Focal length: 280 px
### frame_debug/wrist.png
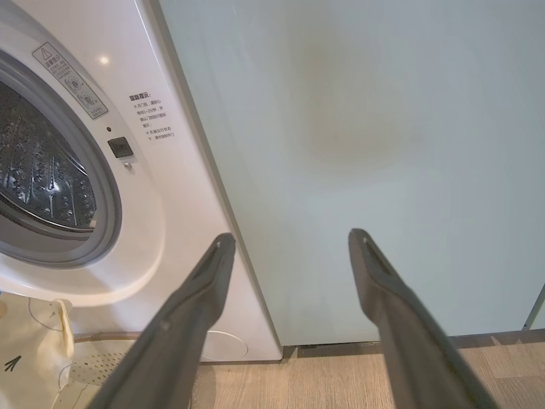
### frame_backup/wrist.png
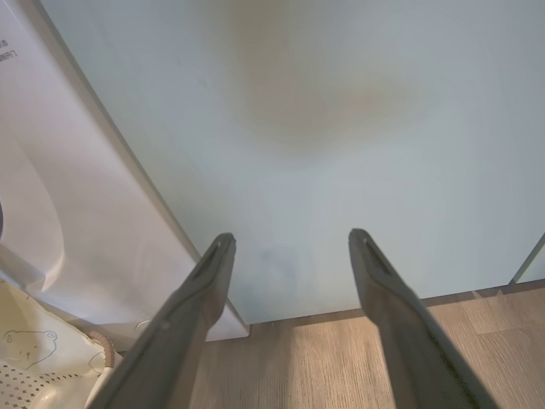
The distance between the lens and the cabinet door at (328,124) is 0.20 meters.
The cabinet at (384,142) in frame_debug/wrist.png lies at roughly 0.27 meters from the camera.
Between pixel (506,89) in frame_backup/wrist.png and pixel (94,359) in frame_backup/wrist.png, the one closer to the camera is pixel (506,89) in frame_backup/wrist.png.
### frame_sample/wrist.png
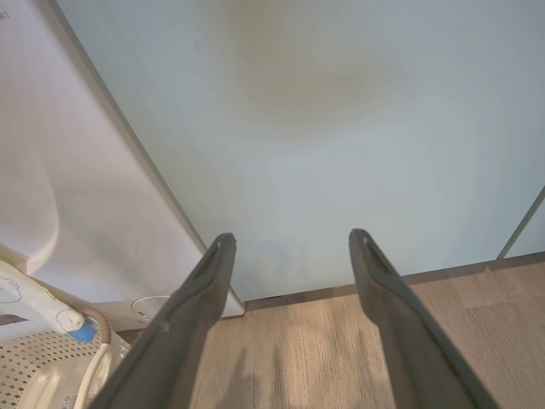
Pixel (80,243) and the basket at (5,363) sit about 0.36 meters from each other.
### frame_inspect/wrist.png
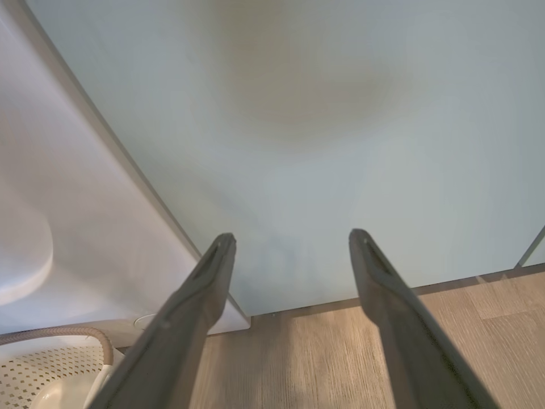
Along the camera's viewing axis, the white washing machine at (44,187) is 0.23 meters out.
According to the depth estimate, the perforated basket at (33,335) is 0.43 meters from the camera.
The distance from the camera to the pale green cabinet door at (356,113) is 0.19 meters.
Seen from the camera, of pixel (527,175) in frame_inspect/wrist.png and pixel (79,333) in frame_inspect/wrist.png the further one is pixel (79,333) in frame_inspect/wrist.png.
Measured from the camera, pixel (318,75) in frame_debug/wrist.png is 0.24 meters away.
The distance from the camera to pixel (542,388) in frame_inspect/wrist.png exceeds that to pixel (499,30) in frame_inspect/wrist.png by 0.19 meters.
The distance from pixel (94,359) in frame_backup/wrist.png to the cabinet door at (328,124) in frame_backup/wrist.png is 0.53 meters.
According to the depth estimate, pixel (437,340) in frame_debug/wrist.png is 0.06 meters from the camera.
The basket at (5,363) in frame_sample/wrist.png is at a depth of 0.47 meters.
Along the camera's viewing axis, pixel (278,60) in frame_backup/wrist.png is 0.17 meters out.
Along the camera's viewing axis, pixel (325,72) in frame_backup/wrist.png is 0.18 meters out.
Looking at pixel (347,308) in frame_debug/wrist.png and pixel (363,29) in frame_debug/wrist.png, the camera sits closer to pixel (363,29) in frame_debug/wrist.png.
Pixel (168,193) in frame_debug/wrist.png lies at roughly 0.34 meters from the camera.
